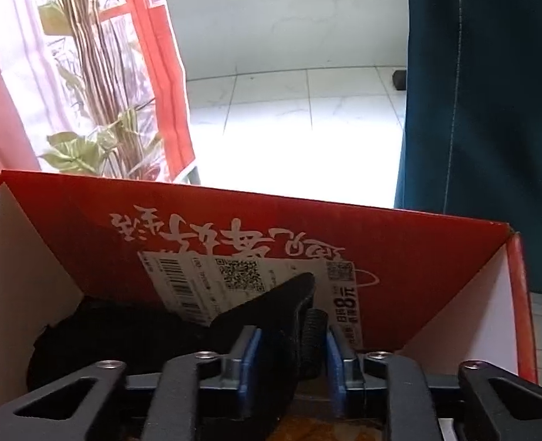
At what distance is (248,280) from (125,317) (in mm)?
103

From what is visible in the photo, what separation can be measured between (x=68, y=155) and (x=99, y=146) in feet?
0.232

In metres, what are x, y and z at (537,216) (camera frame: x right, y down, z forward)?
(0.190, -0.004, 0.273)

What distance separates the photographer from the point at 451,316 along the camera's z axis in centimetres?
20.0

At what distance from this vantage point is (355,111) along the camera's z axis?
1499 millimetres

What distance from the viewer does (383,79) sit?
168.3 centimetres

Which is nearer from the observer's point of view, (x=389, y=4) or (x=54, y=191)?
(x=54, y=191)

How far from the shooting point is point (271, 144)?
4.563 ft

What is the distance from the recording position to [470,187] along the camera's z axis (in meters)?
0.282

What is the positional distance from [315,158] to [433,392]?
1.244 m

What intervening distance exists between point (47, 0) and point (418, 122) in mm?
572

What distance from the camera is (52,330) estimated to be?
0.905 ft

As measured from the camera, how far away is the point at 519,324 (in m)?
0.142

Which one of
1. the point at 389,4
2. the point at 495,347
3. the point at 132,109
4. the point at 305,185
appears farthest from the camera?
the point at 389,4

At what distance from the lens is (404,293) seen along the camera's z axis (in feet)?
0.695

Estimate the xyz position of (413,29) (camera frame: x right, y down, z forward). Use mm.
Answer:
(79, -109, 223)

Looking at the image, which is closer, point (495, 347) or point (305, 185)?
point (495, 347)
